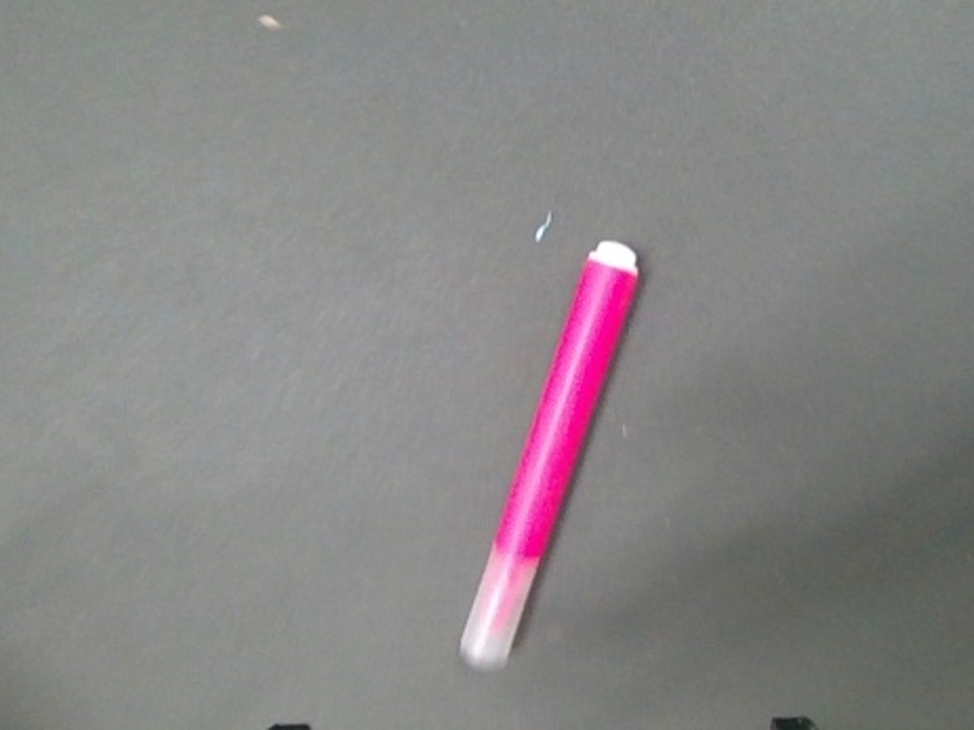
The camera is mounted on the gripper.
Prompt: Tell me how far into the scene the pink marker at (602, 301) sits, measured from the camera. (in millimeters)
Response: Estimated at 239 mm.

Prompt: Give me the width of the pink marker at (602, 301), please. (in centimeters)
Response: About 1.7 cm across.

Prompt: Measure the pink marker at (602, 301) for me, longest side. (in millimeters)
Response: It measures roughly 140 mm.

